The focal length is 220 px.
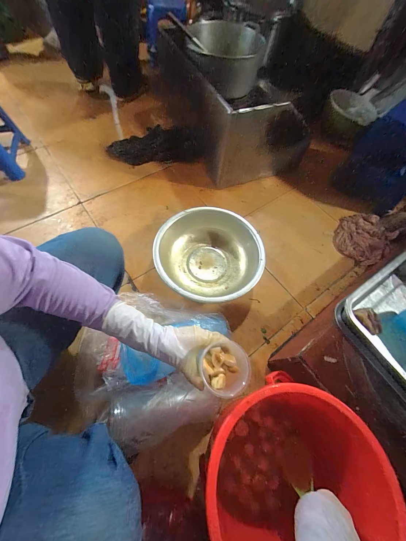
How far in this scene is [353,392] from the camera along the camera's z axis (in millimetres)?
428

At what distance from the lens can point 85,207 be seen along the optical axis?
2.789 ft

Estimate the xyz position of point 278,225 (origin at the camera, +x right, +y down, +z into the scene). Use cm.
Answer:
(29.6, -17.9, 86.5)

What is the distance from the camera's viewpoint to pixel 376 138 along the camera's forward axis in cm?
82.8

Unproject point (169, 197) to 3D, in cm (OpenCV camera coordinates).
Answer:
(-13.4, -29.3, 87.6)

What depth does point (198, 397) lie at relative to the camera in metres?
0.510

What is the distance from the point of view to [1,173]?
874 millimetres

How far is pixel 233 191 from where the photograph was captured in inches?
36.64

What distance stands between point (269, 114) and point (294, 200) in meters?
0.341

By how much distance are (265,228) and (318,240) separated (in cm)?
20.4

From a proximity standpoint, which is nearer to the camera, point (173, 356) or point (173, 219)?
point (173, 356)

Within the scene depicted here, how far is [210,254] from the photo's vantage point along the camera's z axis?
2.579 ft

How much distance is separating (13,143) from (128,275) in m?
0.850

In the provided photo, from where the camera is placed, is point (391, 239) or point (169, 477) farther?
point (391, 239)

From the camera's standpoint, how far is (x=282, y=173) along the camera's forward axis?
0.941 m

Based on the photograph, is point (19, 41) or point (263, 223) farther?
point (19, 41)

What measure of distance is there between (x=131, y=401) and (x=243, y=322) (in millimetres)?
366

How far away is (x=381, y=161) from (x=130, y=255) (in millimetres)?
1016

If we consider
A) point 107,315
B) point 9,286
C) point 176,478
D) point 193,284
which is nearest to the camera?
point 9,286

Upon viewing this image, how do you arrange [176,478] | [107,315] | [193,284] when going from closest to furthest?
1. [107,315]
2. [176,478]
3. [193,284]

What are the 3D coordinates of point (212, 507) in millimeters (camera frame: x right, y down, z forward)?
(13, 313, 290)

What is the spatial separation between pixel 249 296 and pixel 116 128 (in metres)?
1.128

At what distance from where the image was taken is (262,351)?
641mm
